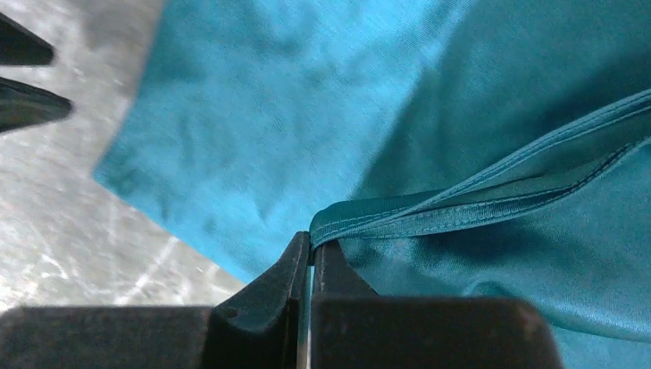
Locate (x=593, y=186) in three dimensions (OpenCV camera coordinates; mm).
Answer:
(112, 1, 158)

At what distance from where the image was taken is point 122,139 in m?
0.226

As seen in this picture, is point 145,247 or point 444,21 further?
point 145,247

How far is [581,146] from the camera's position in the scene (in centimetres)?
15.8

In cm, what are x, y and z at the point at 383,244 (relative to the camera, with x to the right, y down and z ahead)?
(2.7, 2.8, 18.1)

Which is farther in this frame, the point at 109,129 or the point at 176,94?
the point at 109,129

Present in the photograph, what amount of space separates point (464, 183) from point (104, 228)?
0.734ft

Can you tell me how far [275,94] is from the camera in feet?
0.630

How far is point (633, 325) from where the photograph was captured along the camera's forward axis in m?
0.167

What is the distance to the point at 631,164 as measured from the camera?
0.503ft

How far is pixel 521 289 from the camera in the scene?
17.3 centimetres

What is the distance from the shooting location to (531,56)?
0.156 metres

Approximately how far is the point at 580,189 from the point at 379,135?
3.48 inches

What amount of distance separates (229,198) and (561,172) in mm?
164

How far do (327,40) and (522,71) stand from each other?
3.36 inches

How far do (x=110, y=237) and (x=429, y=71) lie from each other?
0.727ft

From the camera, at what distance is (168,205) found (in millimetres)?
232

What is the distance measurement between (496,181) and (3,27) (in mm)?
221

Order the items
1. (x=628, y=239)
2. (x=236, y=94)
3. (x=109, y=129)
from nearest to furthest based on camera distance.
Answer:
(x=628, y=239) < (x=236, y=94) < (x=109, y=129)

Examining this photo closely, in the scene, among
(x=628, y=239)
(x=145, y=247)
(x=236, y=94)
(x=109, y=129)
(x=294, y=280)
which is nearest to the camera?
(x=294, y=280)

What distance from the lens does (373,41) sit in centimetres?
17.3

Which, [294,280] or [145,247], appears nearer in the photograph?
[294,280]

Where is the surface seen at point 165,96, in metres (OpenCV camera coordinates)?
(-0.086, -0.047, 0.209)
